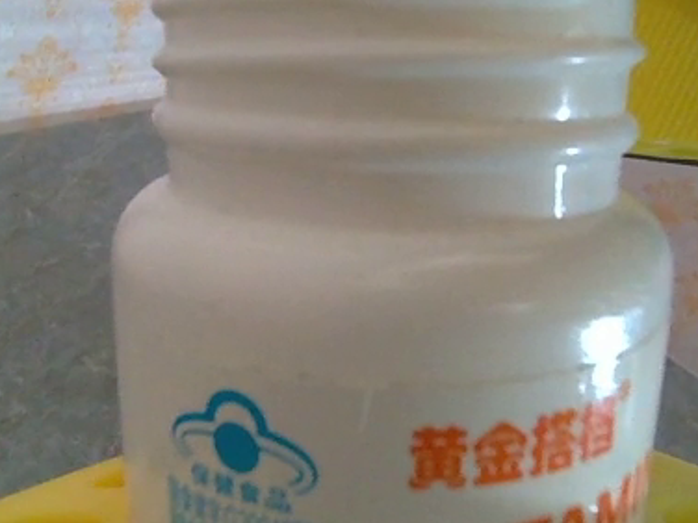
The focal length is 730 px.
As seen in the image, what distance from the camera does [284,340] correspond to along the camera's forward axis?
0.142 feet

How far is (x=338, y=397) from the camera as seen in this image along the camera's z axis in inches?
1.72

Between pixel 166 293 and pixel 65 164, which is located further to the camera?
pixel 65 164

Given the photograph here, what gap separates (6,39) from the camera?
1.698 feet

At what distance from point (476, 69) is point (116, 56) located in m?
0.624

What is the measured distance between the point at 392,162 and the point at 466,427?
16mm

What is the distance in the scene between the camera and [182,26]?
0.164 ft

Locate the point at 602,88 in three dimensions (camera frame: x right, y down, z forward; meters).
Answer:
(0.017, -0.011, 0.047)

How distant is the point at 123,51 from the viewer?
61.1 centimetres

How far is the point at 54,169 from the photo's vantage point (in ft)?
1.724

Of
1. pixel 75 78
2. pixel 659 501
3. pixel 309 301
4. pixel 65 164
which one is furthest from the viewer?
pixel 75 78

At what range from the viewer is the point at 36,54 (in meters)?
0.545

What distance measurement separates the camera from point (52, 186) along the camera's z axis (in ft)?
1.680

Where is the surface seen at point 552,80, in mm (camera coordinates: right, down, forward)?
(12, -11, 43)

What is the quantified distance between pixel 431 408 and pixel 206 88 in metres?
0.025

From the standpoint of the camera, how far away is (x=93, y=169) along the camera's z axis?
544mm

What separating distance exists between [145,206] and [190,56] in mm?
12

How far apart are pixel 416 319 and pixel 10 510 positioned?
0.050 meters

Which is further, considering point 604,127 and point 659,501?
point 659,501

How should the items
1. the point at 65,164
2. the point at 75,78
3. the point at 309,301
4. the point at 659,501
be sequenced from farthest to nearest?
the point at 75,78
the point at 65,164
the point at 659,501
the point at 309,301

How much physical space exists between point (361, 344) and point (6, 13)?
551 mm

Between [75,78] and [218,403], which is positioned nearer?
[218,403]

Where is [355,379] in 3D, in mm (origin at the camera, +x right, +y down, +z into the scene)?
(0, 7, 43)
